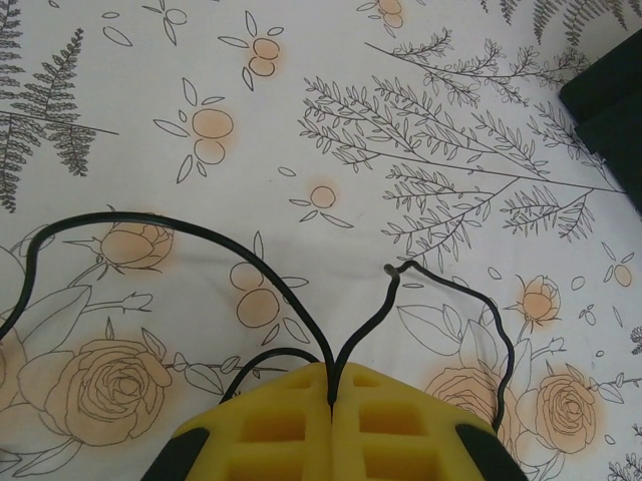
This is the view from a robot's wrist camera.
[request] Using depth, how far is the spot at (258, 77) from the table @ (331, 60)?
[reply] ~3.0 centimetres
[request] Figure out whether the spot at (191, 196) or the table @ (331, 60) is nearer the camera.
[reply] the spot at (191, 196)
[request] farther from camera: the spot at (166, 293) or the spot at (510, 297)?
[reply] the spot at (510, 297)
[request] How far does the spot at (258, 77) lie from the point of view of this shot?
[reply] ~13.6 centimetres
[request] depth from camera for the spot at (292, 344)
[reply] ~11.6 centimetres
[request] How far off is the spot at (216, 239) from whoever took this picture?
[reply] ~11.5 centimetres
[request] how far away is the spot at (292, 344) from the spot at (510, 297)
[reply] ~8.3 centimetres
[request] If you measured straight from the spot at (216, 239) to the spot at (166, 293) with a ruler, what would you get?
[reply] ~2.0 centimetres
